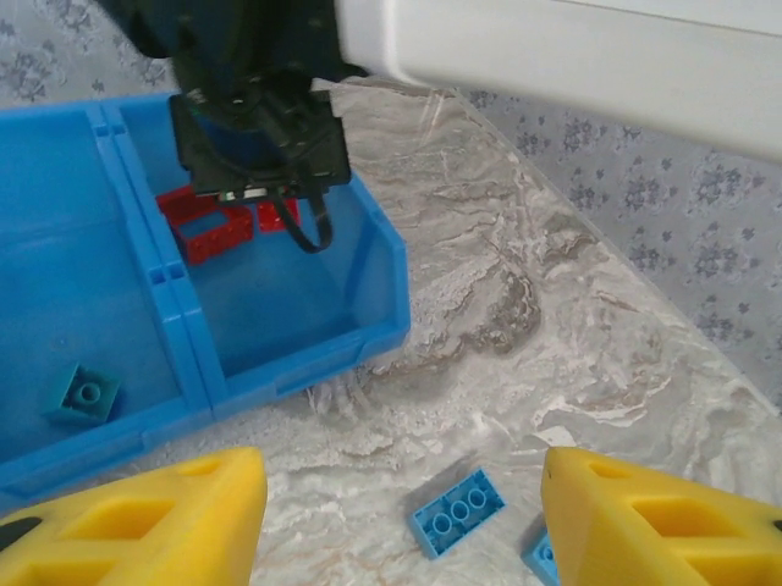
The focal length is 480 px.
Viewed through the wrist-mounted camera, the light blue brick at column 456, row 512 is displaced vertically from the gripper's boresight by 21.4cm down.
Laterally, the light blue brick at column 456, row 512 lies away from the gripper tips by 3.9cm to the right.
